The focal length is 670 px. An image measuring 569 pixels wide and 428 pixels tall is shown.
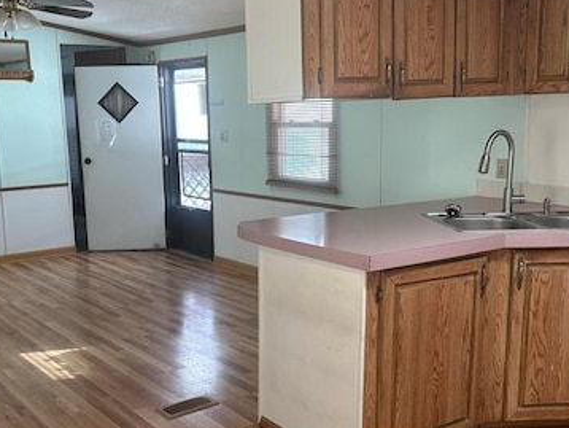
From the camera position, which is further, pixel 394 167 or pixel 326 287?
pixel 394 167

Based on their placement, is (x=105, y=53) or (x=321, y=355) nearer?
(x=321, y=355)

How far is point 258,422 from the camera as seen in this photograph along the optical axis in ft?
10.2

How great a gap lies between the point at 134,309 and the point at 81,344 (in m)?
0.81

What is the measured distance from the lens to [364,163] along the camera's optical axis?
16.2ft

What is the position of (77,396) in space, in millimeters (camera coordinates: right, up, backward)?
(-1100, -969, -3455)

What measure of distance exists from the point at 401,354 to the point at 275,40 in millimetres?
1377

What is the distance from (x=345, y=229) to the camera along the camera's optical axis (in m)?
2.96

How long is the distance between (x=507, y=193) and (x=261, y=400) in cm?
160

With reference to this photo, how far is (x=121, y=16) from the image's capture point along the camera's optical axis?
19.7 ft

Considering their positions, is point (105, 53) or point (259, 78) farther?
point (105, 53)

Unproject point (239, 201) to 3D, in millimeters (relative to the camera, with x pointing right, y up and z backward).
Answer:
(-429, 117, -6259)

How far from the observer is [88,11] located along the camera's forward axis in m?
4.90

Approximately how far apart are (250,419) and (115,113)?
15.3 ft

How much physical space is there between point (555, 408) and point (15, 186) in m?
5.57

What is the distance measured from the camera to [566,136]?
3672 millimetres

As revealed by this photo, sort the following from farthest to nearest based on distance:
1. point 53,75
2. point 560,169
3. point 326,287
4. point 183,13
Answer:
point 53,75, point 183,13, point 560,169, point 326,287

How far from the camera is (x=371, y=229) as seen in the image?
296 cm

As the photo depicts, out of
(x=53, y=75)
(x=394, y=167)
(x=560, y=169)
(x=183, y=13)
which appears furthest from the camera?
(x=53, y=75)

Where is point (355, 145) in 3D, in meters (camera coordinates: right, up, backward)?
(0.51, 0.50, -4.99)

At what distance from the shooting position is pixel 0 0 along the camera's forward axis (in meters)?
4.18

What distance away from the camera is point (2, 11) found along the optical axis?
4.15m

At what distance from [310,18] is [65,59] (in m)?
5.09
